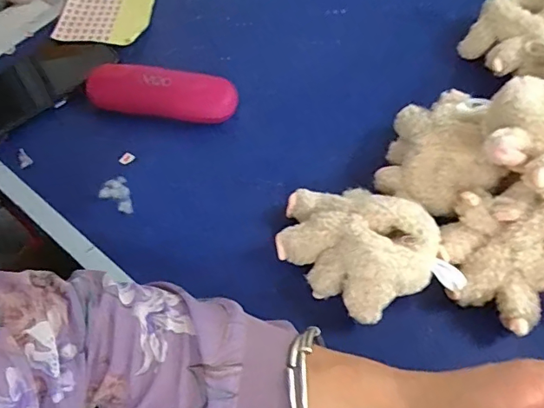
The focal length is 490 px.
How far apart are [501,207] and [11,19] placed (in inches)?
22.23

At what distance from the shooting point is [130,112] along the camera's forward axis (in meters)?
0.480

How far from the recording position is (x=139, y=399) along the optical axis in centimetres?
31.6

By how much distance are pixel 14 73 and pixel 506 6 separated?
0.511 meters

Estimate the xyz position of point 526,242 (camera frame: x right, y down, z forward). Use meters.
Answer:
(0.183, 0.028, 0.364)

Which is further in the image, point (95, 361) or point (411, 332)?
point (411, 332)

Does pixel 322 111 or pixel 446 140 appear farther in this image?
pixel 322 111

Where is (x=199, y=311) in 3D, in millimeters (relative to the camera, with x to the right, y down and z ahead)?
(-50, 74, 335)

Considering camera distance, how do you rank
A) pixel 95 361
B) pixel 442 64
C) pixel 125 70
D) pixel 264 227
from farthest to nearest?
pixel 442 64
pixel 125 70
pixel 264 227
pixel 95 361

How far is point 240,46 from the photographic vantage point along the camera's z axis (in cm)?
53.5

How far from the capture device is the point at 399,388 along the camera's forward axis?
0.304 meters

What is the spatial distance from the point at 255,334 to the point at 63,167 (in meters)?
0.259

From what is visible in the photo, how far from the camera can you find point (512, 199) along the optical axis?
37.3 cm

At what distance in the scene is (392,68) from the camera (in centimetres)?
54.0

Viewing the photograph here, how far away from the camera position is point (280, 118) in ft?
1.610

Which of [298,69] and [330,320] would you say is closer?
[330,320]

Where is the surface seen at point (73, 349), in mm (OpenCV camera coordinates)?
(-125, 92, 304)

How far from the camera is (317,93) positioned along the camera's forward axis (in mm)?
514

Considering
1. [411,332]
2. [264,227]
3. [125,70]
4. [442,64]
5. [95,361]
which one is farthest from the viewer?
[442,64]

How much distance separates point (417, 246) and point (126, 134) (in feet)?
0.948

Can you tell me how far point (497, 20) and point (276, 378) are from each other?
41.6 cm

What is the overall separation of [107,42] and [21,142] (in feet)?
0.481

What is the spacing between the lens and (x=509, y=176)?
0.404m
